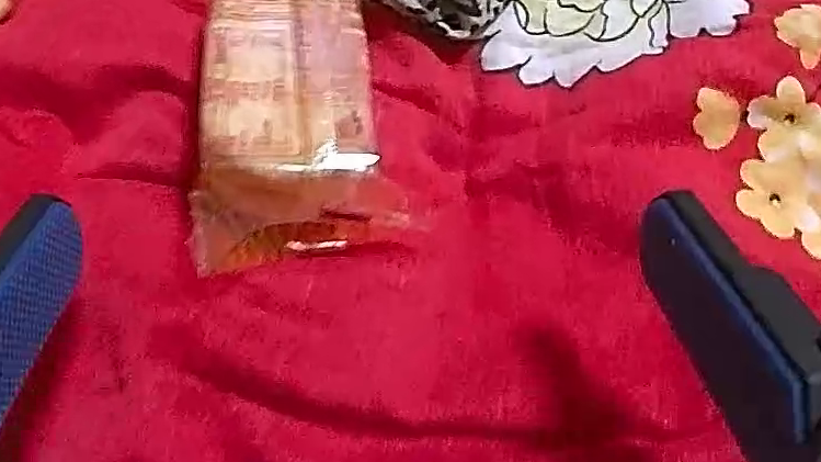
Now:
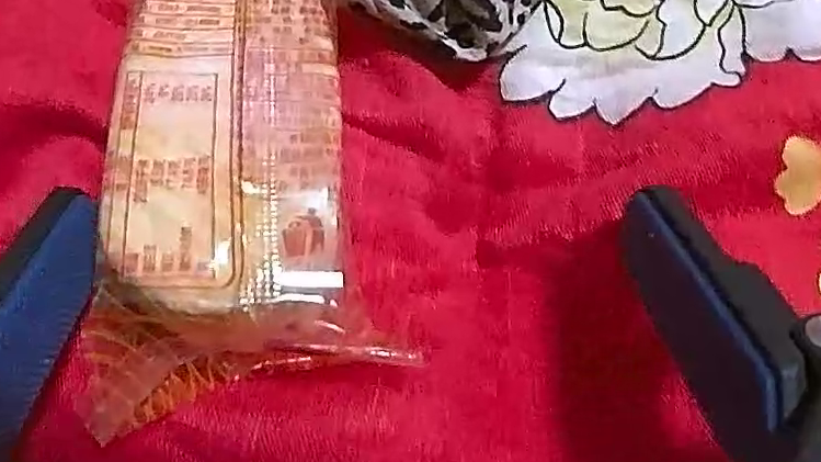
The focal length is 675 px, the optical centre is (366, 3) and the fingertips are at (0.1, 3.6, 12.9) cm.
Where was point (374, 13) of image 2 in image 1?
[387, 2]
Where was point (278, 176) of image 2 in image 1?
[329, 93]
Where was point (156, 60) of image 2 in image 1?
[236, 22]
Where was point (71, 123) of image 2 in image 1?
[155, 81]
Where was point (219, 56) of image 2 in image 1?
[282, 20]
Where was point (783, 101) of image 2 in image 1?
[697, 64]
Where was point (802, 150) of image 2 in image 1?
[712, 97]
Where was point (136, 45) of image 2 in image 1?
[220, 12]
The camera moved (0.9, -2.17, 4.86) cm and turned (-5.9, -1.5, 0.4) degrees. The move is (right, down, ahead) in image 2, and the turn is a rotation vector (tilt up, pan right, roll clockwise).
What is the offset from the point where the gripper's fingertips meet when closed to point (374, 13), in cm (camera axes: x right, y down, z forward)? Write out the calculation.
In image 1: (387, 2)
Lens distortion: small
With the camera's turn undone = (387, 2) rotated by (5.9, 1.5, -0.4) degrees = (405, -68)
Shift in y = -68 - 13 = -81 px
Pixels from centre = -68 - 3 = -71 px
Depth = (focal length · move down - pixels from centre · move ahead) / shift = (675 · (-2.17) - (-71) · 4.86) / (-81) = (-1464.75 - (-345.06)) / (-81) = -1119.69 / (-81) = 13.8 cm
Right of the camera = (x - centre x) · depth / focal length = (374 - 366) · 13.8 / 675 = 0.2 cm
Down from the camera = (y - centre y) · depth / focal length = (13 - 3) · 13.8 / 675 = 0.2 cm
Offset = (right, down, depth) - fingertips = (0.2, 0.2, 13.8) - (0.1, 3.6, 12.9) = (0.1, -3.4, 0.9) cm
Between the fingers? no
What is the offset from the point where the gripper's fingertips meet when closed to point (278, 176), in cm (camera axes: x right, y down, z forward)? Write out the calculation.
In image 1: (329, 93)
Lens distortion: small
With the camera's turn undone = (329, 93) rotated by (5.9, 1.5, -0.4) degrees = (347, 23)
Shift in y = 23 - 176 = -153 px
Pixels from centre = 23 - 3 = 20 px
Depth = (focal length · move down - pixels from centre · move ahead) / shift = (675 · (-2.17) - 20 · 4.86) / (-153) = (-1464.75 - 97.2) / (-153) = -1561.95 / (-153) = 10.2 cm
Right of the camera = (x - centre x) · depth / focal length = (278 - 366) · 10.2 / 675 = -1.3 cm
Down from the camera = (y - centre y) · depth / focal length = (176 - 3) · 10.2 / 675 = 2.6 cm
Offset = (right, down, depth) - fingertips = (-1.3, 2.6, 10.2) - (0.1, 3.6, 12.9) = (-1.4, -1.0, -2.7) cm
Between the fingers? maybe
